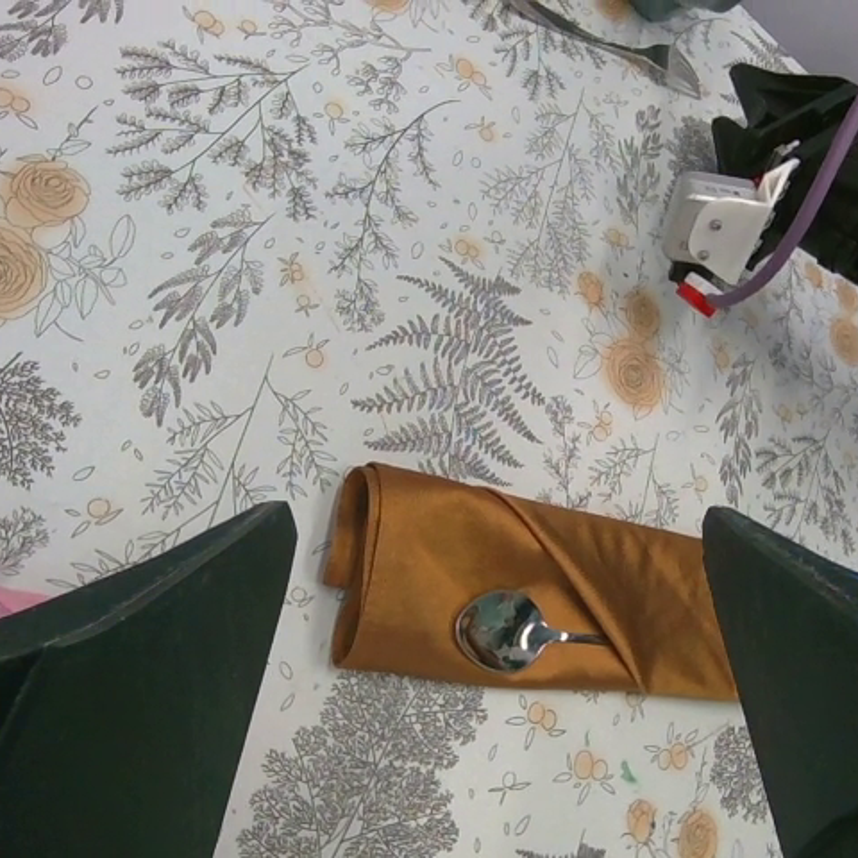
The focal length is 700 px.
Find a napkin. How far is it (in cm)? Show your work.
Pixel: (422, 544)
Edges: (524, 686), (548, 507)
Size in pixels = sqrt((548 - 524)^2 + (686 - 507)^2) = 181 px
Physical size: about 8.3 cm
Distance = focal length * physical size / size in pixels = 700 * 8.3 / 181 = 32.1 cm
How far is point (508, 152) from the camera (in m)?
0.41
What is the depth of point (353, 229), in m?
0.34
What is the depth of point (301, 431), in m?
0.31
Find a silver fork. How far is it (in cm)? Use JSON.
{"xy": [665, 58], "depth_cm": 49.9}
